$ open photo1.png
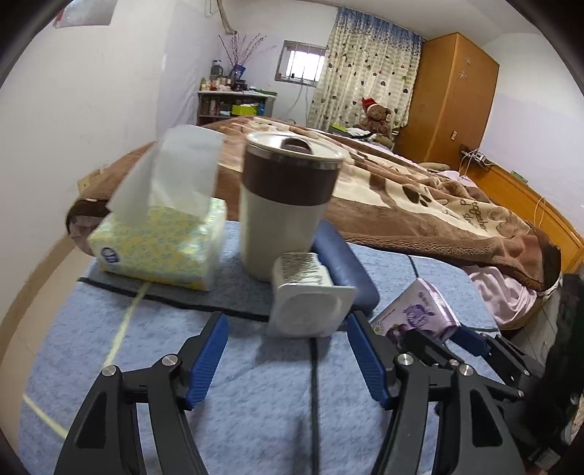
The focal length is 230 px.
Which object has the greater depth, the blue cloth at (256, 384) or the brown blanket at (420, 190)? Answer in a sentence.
The brown blanket is the more distant one.
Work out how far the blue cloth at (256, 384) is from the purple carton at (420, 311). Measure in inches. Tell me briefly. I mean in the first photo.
Approximately 5.1 in.
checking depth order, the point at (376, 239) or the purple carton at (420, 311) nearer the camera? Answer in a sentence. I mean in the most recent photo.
The purple carton at (420, 311) is nearer the lens.
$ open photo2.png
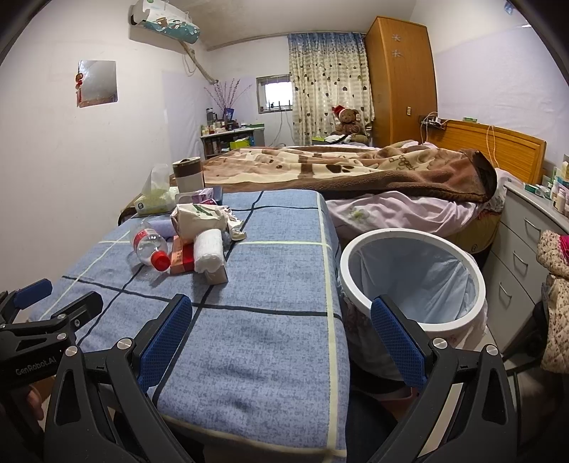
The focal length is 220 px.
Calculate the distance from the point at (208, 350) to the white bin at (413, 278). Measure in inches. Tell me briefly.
Straight line: 14.6 in.
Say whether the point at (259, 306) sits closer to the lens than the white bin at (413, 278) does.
yep
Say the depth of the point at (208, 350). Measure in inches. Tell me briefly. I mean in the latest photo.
Roughly 7.8 in.
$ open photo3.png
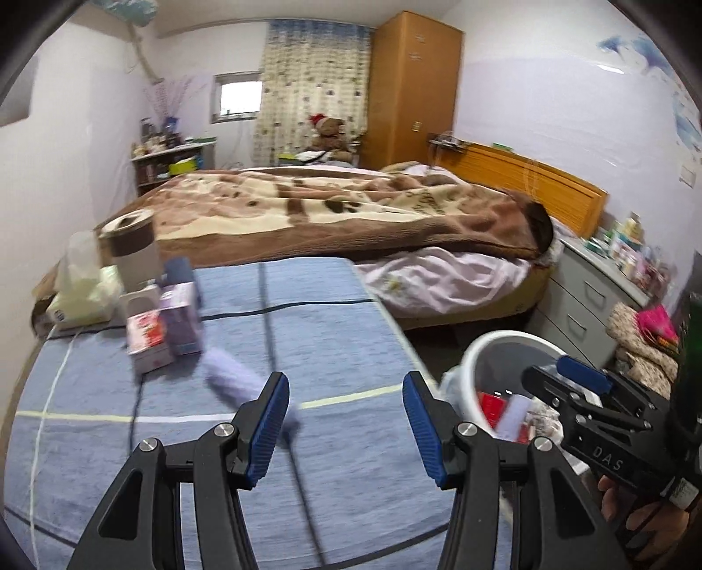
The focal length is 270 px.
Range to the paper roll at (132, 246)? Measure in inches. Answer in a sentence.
Its depth is about 10.7 in.
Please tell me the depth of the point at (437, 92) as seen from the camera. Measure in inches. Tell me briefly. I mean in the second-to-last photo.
54.1 in.
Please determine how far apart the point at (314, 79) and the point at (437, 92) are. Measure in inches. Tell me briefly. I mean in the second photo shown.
roughly 58.5 in
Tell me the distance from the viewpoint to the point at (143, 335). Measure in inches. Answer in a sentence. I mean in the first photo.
It's about 5.6 in away.
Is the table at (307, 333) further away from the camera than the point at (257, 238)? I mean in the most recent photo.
nope
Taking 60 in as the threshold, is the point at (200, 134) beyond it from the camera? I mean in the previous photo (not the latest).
yep
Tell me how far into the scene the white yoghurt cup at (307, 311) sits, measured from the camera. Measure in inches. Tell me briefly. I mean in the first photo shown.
5.9 in from the camera.
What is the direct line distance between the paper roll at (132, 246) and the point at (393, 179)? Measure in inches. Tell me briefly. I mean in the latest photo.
approx 41.0 in
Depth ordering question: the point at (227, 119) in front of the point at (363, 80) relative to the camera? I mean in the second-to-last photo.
nope
